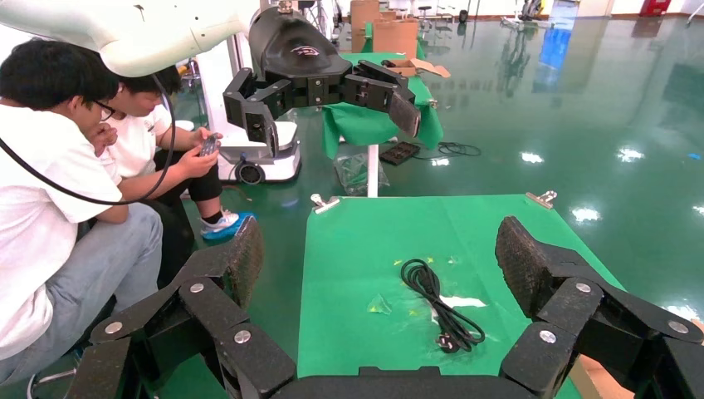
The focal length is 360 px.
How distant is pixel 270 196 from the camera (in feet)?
7.566

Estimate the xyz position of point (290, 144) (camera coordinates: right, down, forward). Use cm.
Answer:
(-41.7, -38.5, 235.5)

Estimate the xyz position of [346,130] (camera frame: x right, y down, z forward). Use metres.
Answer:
(-0.039, -0.367, 1.813)

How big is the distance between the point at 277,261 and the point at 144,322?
5.836ft

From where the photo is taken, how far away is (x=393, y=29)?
98.66 inches

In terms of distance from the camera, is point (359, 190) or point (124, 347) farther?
point (359, 190)

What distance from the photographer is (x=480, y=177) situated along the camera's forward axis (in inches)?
92.60

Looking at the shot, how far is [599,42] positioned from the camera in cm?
493.5

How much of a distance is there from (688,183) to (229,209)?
2865 millimetres

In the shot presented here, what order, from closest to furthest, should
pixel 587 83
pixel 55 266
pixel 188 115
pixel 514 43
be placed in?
pixel 55 266 < pixel 188 115 < pixel 587 83 < pixel 514 43

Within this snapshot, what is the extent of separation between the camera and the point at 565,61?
4361 mm

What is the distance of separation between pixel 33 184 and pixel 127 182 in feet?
1.279

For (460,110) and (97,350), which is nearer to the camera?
(97,350)

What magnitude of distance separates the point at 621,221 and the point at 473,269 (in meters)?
1.745

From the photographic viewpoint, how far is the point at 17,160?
2.195 feet

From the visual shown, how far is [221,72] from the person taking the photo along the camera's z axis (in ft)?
6.722

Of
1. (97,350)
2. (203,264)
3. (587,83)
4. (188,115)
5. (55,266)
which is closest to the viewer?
(97,350)

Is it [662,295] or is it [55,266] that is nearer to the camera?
[55,266]

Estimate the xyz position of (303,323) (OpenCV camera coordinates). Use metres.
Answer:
(-0.084, 0.199, 0.599)

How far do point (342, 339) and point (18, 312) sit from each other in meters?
0.688

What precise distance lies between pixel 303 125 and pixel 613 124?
2.622 meters

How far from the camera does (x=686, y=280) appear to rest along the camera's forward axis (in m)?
1.600

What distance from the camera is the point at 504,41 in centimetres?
505.2
